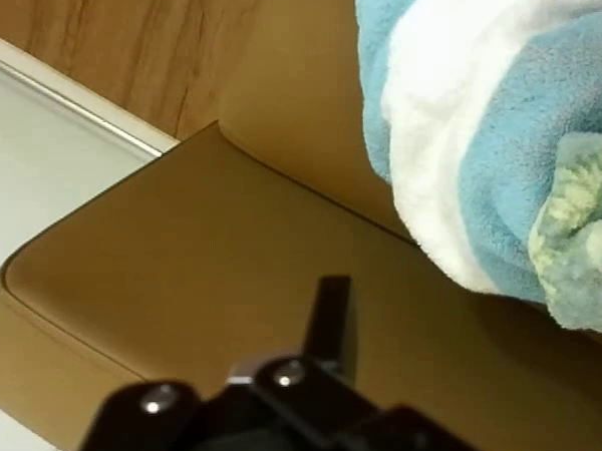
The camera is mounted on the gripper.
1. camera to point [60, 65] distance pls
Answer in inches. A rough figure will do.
About 50 in
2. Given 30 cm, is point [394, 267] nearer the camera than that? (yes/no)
No
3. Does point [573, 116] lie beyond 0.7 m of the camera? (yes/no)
No
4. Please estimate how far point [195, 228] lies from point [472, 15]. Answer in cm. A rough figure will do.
About 26 cm
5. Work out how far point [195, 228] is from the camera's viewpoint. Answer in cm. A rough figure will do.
About 52 cm
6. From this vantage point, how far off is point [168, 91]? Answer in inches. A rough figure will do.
About 48 in
